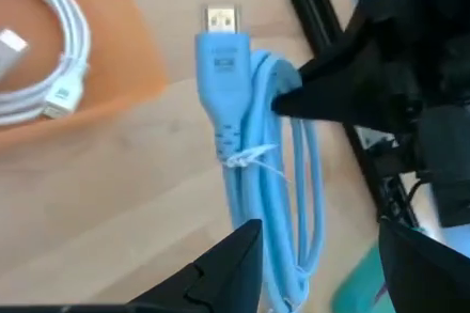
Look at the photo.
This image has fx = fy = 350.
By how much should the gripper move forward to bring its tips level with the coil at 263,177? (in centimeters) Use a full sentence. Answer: In the gripper's forward direction, the gap from the tips to the coil at 263,177 measures 3.2 centimeters.
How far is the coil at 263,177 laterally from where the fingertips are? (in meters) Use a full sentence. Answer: The lateral shift required before the jaws line up with the coil at 263,177 is 0.020 meters to the left.
